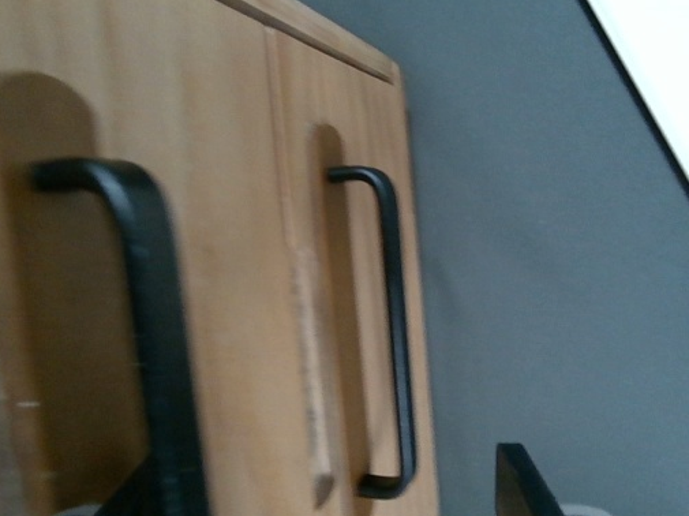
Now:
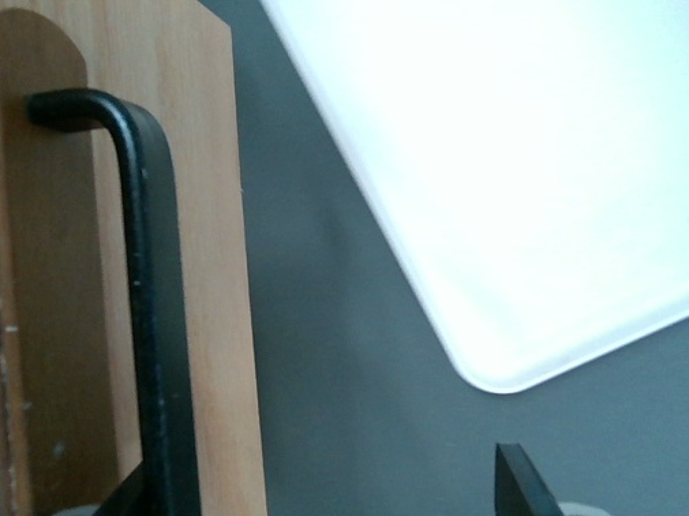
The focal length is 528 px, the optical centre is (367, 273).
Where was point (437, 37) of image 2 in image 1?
out of view
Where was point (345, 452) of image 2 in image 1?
[617, 446]
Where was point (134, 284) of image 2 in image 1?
moved
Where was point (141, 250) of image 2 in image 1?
moved
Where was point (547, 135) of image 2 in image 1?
out of view
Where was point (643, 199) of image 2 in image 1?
out of view
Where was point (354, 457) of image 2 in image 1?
[628, 452]
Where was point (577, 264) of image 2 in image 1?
out of view
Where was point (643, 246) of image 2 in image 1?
out of view
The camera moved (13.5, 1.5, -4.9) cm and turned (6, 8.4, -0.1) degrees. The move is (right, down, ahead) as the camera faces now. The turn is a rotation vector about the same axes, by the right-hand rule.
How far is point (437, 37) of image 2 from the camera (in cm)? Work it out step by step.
In image 1: out of view, so can't triangulate
Estimated depth ~ 37.3 cm
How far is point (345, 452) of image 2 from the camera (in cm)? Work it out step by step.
In image 1: (617, 446)
Lens distortion: small
Without the rotation = (617, 446) rotated by (-6, -8.4, 0.1) degrees = (535, 498)
Parallax in x = 535 - 345 = 190 px
Pixels from centre = 535 - 367 = 168 px
Depth = (focal length * move right - pixels from centre * move ahead) / parallax = (528 * 13.5 - 168 * (-4.9)) / 190 = (7128 - (-823.2)) / 190 = 7951.2 / 190 = 41.8 cm
